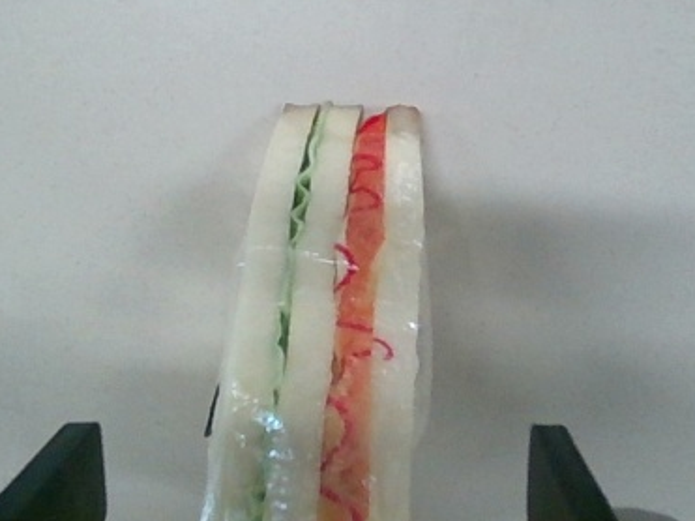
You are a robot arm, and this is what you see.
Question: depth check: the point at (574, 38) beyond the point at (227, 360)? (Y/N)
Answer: Y

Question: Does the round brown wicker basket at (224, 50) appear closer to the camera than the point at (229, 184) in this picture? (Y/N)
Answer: Not in the image

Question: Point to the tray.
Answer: Tray not found

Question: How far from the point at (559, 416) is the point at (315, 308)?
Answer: About 120 millimetres

